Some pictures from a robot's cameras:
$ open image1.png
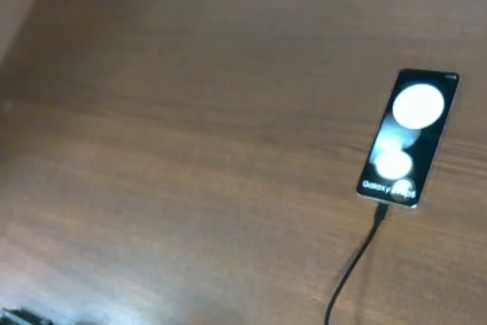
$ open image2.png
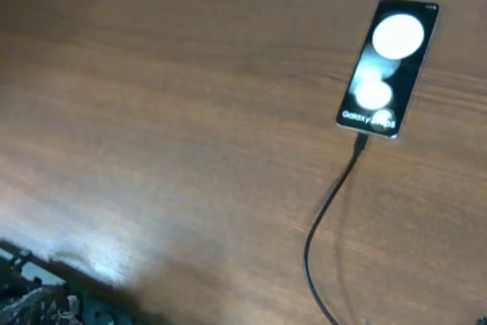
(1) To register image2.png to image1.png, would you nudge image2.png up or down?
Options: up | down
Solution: down
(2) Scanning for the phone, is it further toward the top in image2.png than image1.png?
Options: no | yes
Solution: yes
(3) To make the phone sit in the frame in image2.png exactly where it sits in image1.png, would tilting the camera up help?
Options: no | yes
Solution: yes
